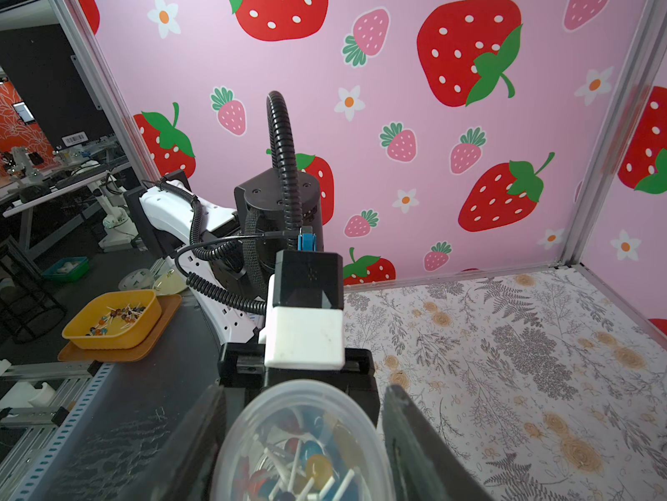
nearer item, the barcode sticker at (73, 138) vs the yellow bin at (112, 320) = barcode sticker
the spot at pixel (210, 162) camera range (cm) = 64.6
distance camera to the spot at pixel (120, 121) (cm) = 56.6
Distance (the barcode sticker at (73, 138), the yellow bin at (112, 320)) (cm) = 48.8
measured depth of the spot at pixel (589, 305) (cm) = 67.4
